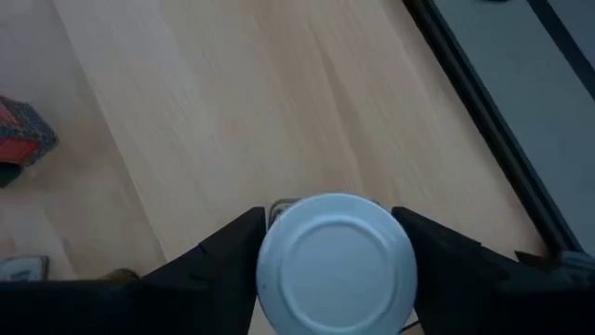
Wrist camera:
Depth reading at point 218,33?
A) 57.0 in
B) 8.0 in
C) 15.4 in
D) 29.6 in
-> B)
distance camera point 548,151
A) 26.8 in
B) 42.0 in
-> B)
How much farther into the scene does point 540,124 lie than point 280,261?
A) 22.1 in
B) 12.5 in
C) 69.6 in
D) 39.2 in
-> D)
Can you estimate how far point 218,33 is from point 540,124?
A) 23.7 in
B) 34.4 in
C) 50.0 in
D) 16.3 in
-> C)
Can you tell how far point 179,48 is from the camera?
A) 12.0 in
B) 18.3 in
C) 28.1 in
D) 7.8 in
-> D)
